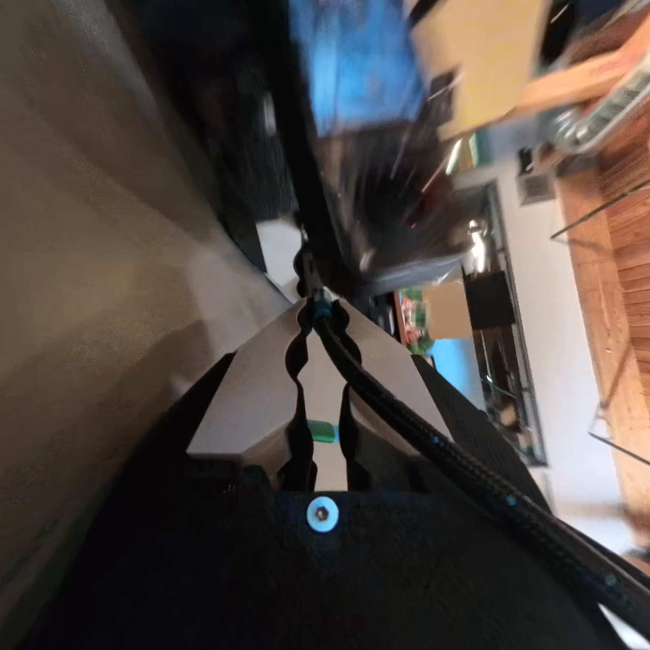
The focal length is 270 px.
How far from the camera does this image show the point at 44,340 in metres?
0.066

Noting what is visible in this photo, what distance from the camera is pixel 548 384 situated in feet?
11.121

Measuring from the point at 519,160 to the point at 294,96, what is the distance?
4.679 metres

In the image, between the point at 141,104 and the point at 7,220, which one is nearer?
the point at 7,220

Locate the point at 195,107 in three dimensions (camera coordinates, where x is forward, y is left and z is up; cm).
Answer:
(13.3, 6.3, 10.6)

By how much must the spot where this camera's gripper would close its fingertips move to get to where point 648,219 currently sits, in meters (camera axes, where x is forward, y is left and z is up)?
(2.629, -3.301, 1.066)

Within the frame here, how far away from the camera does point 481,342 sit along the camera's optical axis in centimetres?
365.3

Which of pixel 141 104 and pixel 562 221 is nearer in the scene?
pixel 141 104

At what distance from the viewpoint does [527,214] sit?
3.460 metres

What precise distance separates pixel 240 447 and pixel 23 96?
10.1cm

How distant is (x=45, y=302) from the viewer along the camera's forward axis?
67mm

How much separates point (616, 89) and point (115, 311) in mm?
3442

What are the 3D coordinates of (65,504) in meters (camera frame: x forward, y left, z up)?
(0.065, 0.062, -0.043)

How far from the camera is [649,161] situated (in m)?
2.691

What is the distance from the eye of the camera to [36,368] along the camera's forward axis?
0.064 m

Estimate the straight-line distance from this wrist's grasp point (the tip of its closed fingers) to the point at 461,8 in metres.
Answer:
0.547

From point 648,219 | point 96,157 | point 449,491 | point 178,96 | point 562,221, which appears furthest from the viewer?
point 562,221

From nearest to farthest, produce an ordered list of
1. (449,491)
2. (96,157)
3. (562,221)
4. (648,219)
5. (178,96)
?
(449,491) → (96,157) → (178,96) → (648,219) → (562,221)

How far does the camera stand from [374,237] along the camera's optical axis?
64 mm

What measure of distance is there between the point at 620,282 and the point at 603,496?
8.282 ft

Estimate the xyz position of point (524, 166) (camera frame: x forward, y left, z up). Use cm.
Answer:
(341.5, -250.4, 199.1)

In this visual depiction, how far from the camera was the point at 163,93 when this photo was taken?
0.116 m

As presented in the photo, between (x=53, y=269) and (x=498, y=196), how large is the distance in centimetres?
452.9

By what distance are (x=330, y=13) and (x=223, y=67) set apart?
74mm

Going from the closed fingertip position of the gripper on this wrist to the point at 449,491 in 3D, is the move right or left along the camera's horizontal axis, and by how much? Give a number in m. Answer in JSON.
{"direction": "right", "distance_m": 0.027}

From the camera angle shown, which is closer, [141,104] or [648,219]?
[141,104]

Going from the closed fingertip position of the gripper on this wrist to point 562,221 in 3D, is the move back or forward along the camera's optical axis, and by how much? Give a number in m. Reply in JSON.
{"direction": "forward", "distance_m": 3.205}
